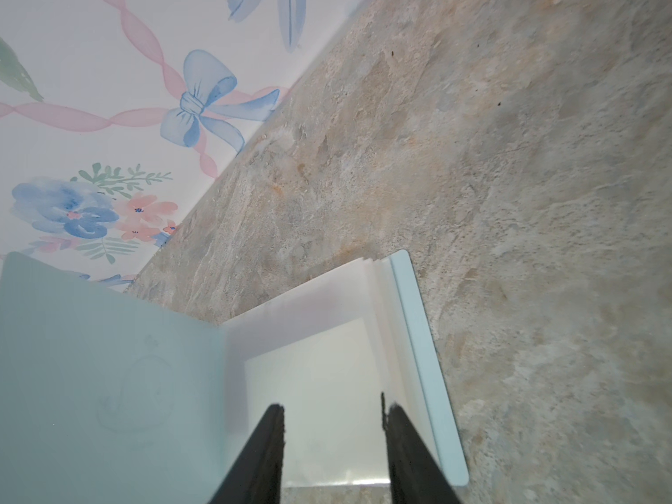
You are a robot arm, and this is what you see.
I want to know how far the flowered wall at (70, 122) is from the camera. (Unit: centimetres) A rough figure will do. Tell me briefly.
39 centimetres, roughly.
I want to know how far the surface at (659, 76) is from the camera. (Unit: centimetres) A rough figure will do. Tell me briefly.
16 centimetres, roughly.
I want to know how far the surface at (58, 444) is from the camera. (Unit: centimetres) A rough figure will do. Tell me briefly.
17 centimetres, roughly.
